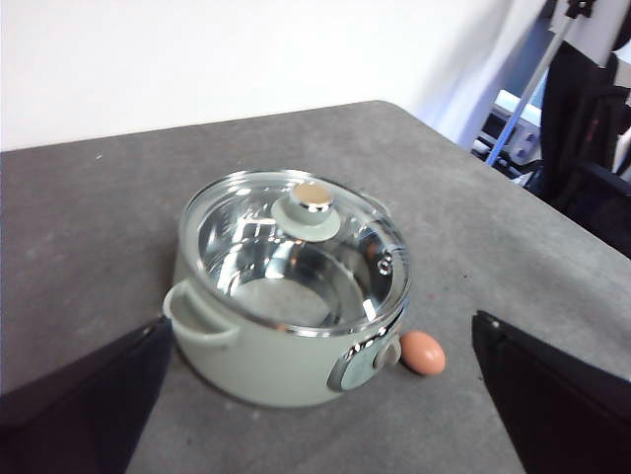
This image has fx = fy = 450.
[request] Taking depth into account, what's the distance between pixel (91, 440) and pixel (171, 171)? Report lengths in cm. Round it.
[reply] approximately 68cm
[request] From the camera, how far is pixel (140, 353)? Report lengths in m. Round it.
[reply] approximately 0.11m
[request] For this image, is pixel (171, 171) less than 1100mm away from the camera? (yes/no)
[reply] yes
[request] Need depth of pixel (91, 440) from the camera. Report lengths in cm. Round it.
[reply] approximately 9cm
